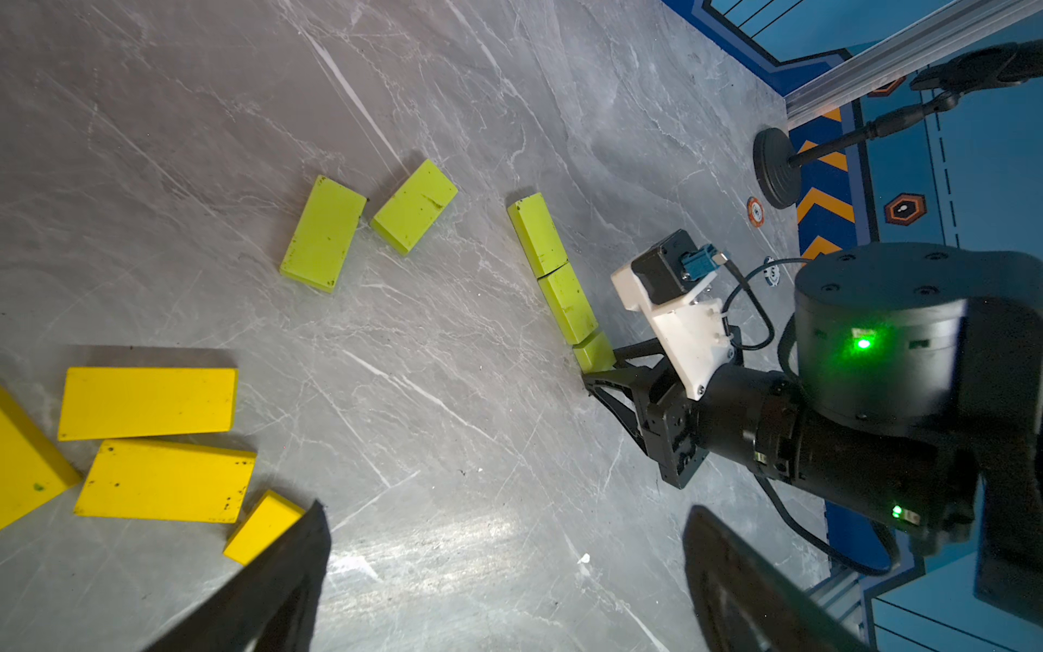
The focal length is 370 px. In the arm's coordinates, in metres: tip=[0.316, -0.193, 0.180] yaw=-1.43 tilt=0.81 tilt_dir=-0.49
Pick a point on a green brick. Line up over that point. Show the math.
Green brick: pixel (530, 215)
Spot straight below the gripper: (374, 442)
Offset right in the picture ≈ 0.108 m
Offset up in the picture ≈ 0.159 m
Picture right, in the arm's axes = (cos(yaw), sin(yaw)) = (cos(-1.43), sin(-1.43)) = (0.140, -0.990)
Picture up, in the arm's axes = (-sin(yaw), cos(yaw)) = (0.990, 0.140)
Move = offset right × picture right + offset up × picture up = 0.108 × (0.140, -0.990) + 0.159 × (0.990, 0.140) = (0.173, -0.085) m
Target = tip + move = (0.316, -0.193) + (0.173, -0.085) = (0.489, -0.278) m
Length of the move = √(0.173² + (-0.085)²) = 0.193 m
Lined up before the move (within 0.02 m)? 0.193 ≥ 0.02, so no
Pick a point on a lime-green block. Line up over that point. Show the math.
Lime-green block: pixel (327, 225)
Spot straight below the gripper: (374, 442)
Offset right in the picture ≈ -0.036 m
Offset up in the picture ≈ 0.122 m
Picture right, in the arm's axes = (cos(yaw), sin(yaw)) = (cos(-1.43), sin(-1.43)) = (0.140, -0.990)
Picture up, in the arm's axes = (-sin(yaw), cos(yaw)) = (0.990, 0.140)
Move = offset right × picture right + offset up × picture up = -0.036 × (0.140, -0.990) + 0.122 × (0.990, 0.140) = (0.116, 0.053) m
Target = tip + move = (0.316, -0.193) + (0.116, 0.053) = (0.432, -0.140) m
Length of the move = √(0.116² + 0.053²) = 0.128 m
Lined up before the move (within 0.02 m)? 0.128 ≥ 0.02, so no
